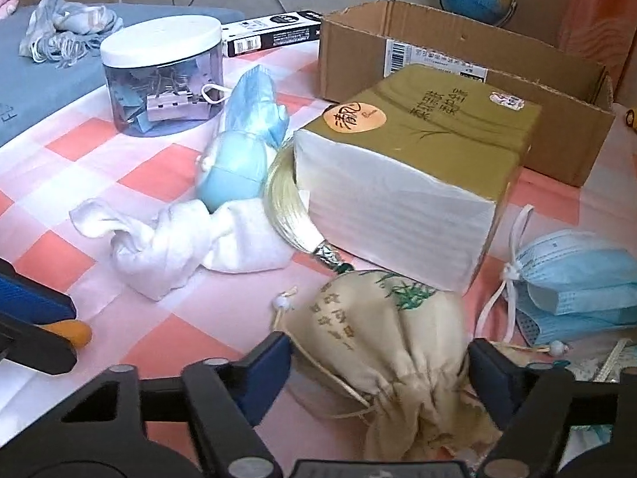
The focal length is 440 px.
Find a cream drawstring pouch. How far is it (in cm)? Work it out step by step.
Pixel: (383, 338)
Endpoints: (324, 385), (466, 344)
Apparent size = √((466 - 324)² + (385 - 344)²) = 148 px
Physical size ≈ 4.9 cm
Distance from the camera = focal length × physical size / apparent size = 440 × 4.9 / 148 = 14.6 cm
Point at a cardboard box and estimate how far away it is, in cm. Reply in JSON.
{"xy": [409, 170], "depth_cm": 17.5}
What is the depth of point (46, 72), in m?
0.577
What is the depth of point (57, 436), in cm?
5.2
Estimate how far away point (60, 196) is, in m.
0.226
